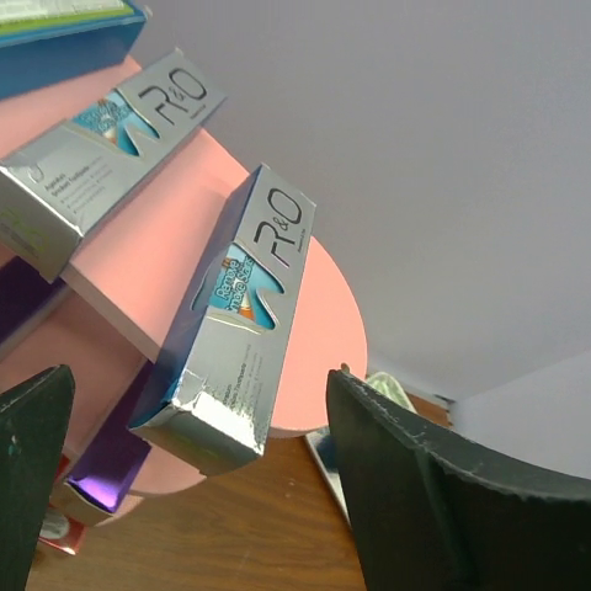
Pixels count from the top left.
### 4 inches of clearance, enough for the silver carton @ column 48, row 196? Return JSON.
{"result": true}

